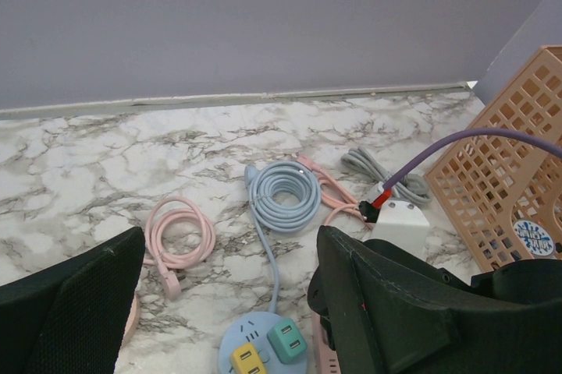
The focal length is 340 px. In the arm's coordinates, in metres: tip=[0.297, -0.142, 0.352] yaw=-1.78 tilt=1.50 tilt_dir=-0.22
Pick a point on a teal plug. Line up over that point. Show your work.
Teal plug: at (284, 336)
Going straight down, the gripper lands at: (209, 362)
Offset right in the picture ≈ 0.082 m
Offset up in the picture ≈ 0.015 m
Picture right, in the arm's axes = (cos(yaw), sin(yaw)) = (cos(-1.78), sin(-1.78)) = (-0.208, -0.978)
Picture up, in the arm's axes = (-sin(yaw), cos(yaw)) = (0.978, -0.208)
Move = offset right * picture right + offset up * picture up = 0.082 * (-0.208, -0.978) + 0.015 * (0.978, -0.208) = (-0.002, -0.083) m
Goal = tip + move = (0.297, -0.142) + (-0.002, -0.083) = (0.295, -0.225) m
Length of the move = sqrt((-0.002)^2 + (-0.083)^2) = 0.083 m
Lined up before the move (within 0.02 m)? 0.083 >= 0.02, so no
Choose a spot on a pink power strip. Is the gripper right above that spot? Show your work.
Pink power strip: at (325, 354)
Going straight down, the gripper lands at: (209, 362)
Offset right in the picture ≈ 0.142 m
Offset up in the picture ≈ 0.005 m
Picture right, in the arm's axes = (cos(yaw), sin(yaw)) = (cos(-1.78), sin(-1.78)) = (-0.208, -0.978)
Picture up, in the arm's axes = (-sin(yaw), cos(yaw)) = (0.978, -0.208)
Move = offset right * picture right + offset up * picture up = 0.142 * (-0.208, -0.978) + 0.005 * (0.978, -0.208) = (-0.025, -0.140) m
Goal = tip + move = (0.297, -0.142) + (-0.025, -0.140) = (0.272, -0.282) m
Length of the move = sqrt((-0.025)^2 + (-0.140)^2) = 0.142 m
Lined up (within 0.02 m)? 0.142 >= 0.02, so no
